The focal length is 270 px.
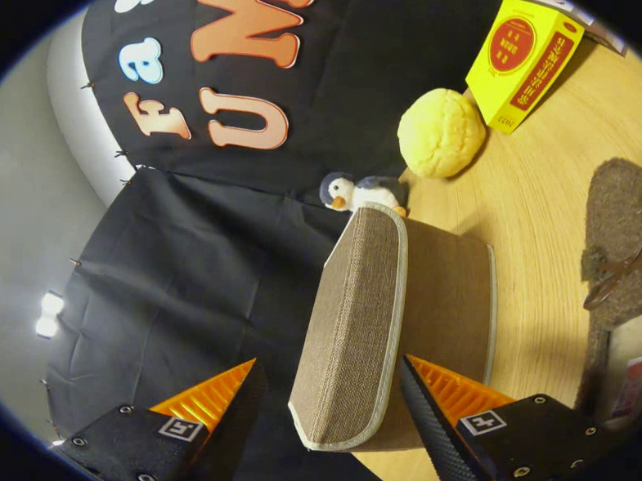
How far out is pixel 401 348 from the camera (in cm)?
19.3

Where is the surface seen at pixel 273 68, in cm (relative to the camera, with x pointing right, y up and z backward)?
(-12.5, 50.4, -54.0)

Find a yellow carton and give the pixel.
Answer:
(522, 62)

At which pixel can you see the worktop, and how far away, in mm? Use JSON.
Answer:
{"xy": [536, 217], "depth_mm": 213}

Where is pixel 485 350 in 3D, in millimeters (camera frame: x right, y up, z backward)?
(163, -125, -210)

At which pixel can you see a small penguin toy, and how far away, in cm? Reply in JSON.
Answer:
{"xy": [361, 191], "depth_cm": 59.8}

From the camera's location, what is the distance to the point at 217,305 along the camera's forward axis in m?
0.909

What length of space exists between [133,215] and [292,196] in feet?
2.626

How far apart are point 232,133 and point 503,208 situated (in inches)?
34.41

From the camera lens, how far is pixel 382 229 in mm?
223

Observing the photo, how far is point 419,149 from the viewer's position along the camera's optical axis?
0.362m

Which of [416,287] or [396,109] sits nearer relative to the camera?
[416,287]

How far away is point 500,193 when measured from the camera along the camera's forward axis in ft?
0.938

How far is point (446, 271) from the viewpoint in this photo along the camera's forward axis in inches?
9.38

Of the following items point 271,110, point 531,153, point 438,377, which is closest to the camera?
point 438,377

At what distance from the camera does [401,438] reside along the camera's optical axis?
15.1 centimetres

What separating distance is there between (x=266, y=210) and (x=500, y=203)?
0.969 meters

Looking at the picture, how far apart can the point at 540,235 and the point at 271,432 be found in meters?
0.972

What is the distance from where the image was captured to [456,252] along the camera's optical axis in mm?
252

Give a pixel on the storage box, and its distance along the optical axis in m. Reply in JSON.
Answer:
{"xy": [446, 307], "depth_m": 0.221}

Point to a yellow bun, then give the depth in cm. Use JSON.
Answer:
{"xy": [440, 132], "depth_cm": 32.8}

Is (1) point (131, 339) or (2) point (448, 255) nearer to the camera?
(2) point (448, 255)
